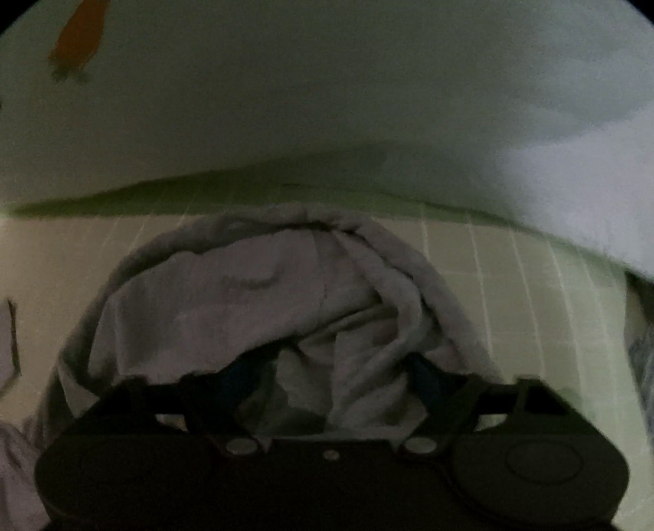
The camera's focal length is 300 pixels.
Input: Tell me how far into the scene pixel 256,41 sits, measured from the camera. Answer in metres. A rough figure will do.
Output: 0.10 metres
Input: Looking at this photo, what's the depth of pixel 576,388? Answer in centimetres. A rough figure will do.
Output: 14 centimetres
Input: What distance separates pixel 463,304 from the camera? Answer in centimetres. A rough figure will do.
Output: 17 centimetres
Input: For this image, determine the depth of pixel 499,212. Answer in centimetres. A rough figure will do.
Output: 21 centimetres
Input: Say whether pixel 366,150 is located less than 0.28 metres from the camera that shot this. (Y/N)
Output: Y
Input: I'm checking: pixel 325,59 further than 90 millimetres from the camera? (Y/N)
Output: Y
